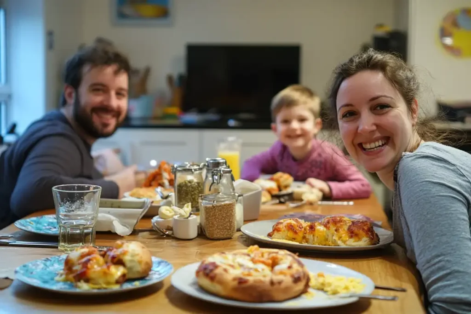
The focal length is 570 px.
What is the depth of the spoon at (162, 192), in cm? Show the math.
Opposite edges: (155, 188), (169, 197)
True span across the view ≈ 5.2 cm
Span in pixels = √((169 − 155)² + (197 − 188)²) = 17 px
Depth = focal length × true span ÷ span in pixels = 570 × 5.2 ÷ 17 = 174.4 cm
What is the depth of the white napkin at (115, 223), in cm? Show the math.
Opposite edges: (96, 222), (136, 222)
True span across the view ≈ 10.4 cm
Span in pixels = 136 − 96 = 40 px
Depth = focal length × true span ÷ span in pixels = 570 × 10.4 ÷ 40 = 148.2 cm
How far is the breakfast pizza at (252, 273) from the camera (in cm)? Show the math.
Opposite edges: (195, 274), (309, 274)
True span across the view ≈ 18.4 cm
Span in pixels = 309 − 195 = 114 px
Depth = focal length × true span ÷ span in pixels = 570 × 18.4 ÷ 114 = 92.0 cm
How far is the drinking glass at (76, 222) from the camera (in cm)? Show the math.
Opposite edges: (70, 184), (70, 251)
True span across the view ≈ 15.2 cm
Span in pixels = 251 − 184 = 67 px
Depth = focal length × true span ÷ span in pixels = 570 × 15.2 ÷ 67 = 129.3 cm
